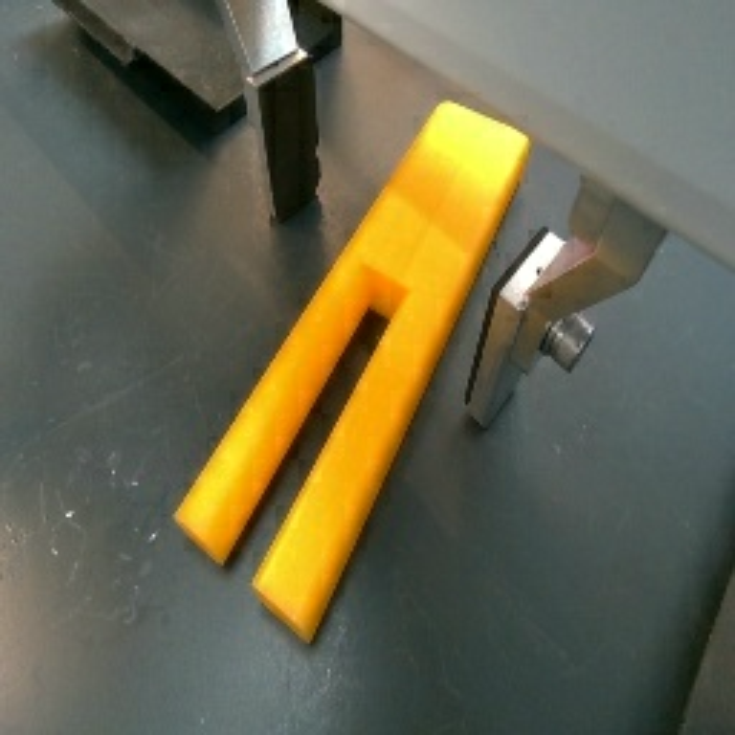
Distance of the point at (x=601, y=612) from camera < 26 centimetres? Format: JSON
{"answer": true}
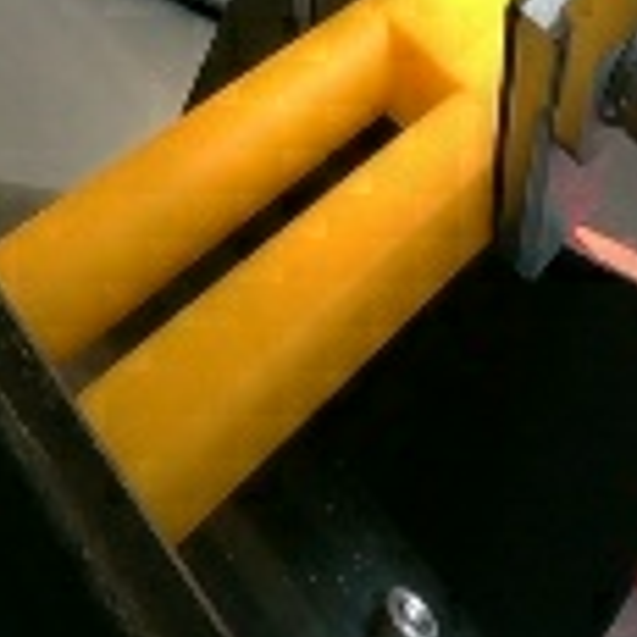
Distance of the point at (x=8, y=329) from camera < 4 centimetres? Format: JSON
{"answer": false}
